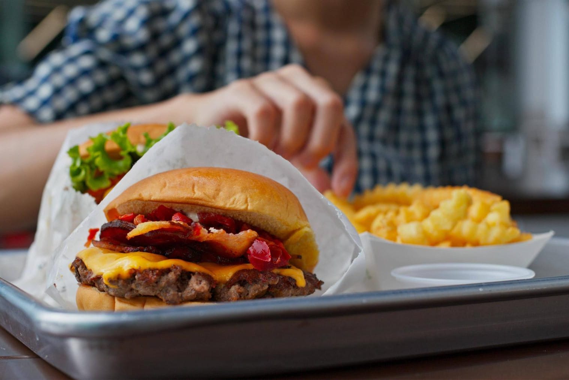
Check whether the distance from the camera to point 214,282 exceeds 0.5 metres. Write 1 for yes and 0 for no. 0
